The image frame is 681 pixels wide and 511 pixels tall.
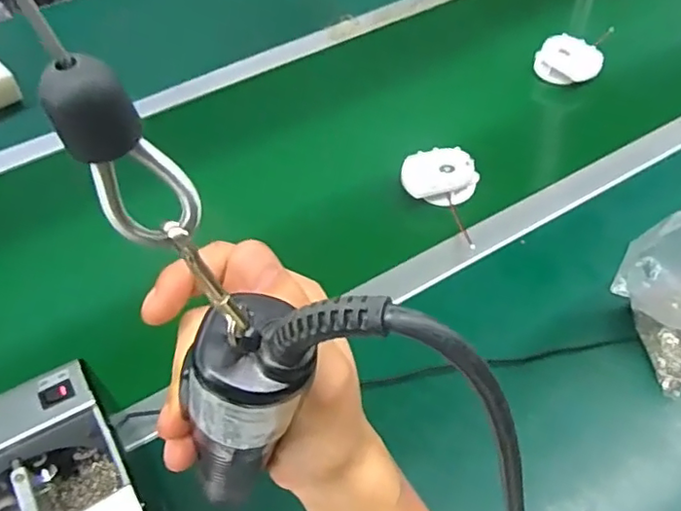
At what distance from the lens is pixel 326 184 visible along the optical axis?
0.816 metres

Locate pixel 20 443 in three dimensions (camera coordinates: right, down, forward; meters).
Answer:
(-0.198, 0.117, 0.349)

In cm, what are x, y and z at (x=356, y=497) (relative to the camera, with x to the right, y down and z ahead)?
(0.7, 11.1, 25.6)

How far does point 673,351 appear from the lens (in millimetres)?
539

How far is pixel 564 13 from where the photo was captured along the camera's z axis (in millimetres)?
1289

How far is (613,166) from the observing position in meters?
0.767

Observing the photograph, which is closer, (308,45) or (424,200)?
(424,200)

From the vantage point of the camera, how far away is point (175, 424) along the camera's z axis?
0.228 meters

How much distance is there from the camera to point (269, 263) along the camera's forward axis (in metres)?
0.211

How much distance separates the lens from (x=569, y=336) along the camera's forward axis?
0.580 metres

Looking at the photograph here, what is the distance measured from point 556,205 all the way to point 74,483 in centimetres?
57.6

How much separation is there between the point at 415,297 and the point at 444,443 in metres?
0.163

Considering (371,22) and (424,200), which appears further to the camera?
(371,22)

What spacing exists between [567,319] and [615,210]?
6.92 inches

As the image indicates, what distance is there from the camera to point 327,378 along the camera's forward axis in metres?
0.219

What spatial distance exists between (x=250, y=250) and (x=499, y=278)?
0.456 meters

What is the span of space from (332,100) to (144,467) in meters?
0.605

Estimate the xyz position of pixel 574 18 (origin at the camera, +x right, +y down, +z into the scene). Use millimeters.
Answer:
(480, -473, 1291)

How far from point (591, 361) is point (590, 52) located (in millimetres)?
492

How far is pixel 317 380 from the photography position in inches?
8.59
